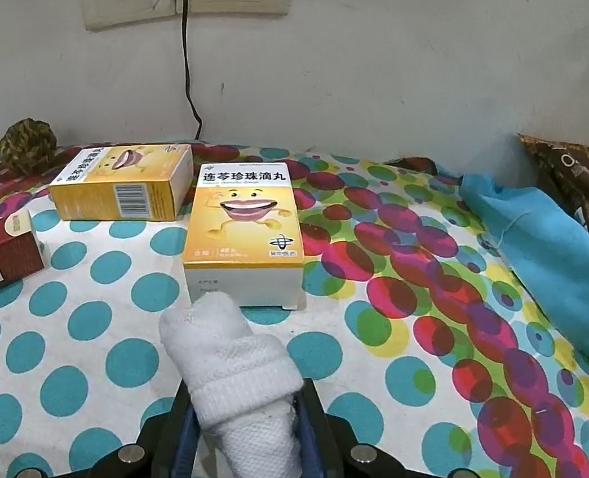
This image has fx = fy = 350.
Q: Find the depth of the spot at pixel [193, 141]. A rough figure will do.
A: Approximately 29 cm.
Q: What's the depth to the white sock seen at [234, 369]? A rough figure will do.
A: Estimated at 9 cm.
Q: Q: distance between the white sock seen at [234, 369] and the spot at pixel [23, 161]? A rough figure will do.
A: About 27 cm, straight-line.
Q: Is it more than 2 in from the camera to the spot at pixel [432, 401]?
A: yes
